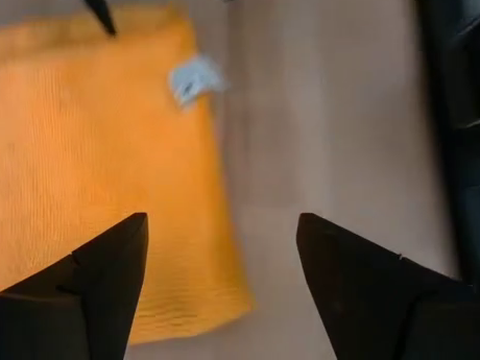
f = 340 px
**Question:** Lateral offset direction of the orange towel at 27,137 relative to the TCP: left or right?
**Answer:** left

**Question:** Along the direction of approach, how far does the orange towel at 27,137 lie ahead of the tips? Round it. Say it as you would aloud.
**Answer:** six centimetres

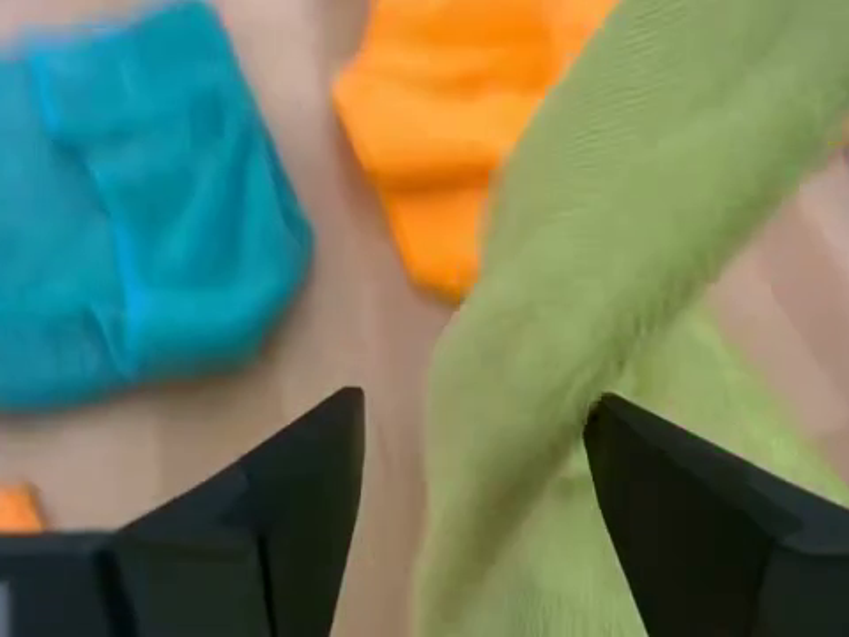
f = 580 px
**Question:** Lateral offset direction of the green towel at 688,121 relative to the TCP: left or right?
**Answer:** right

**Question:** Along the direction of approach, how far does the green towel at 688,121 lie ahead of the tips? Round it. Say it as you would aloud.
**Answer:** three centimetres

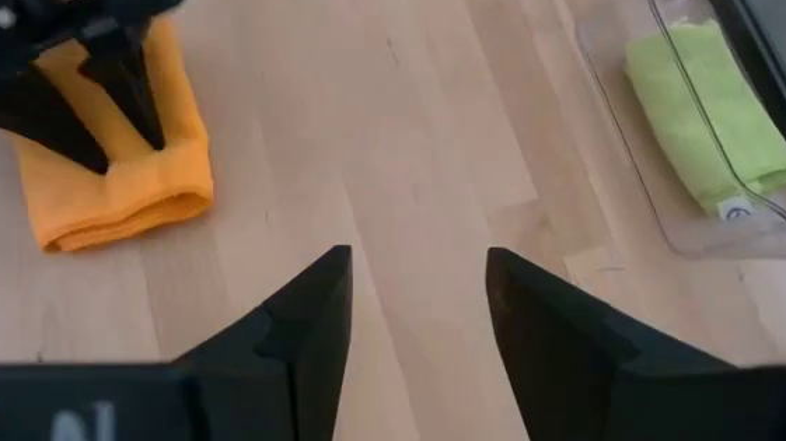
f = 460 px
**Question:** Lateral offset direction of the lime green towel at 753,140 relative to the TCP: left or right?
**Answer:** right

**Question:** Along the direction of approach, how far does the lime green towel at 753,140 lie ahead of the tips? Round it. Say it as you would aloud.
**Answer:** twenty-two centimetres

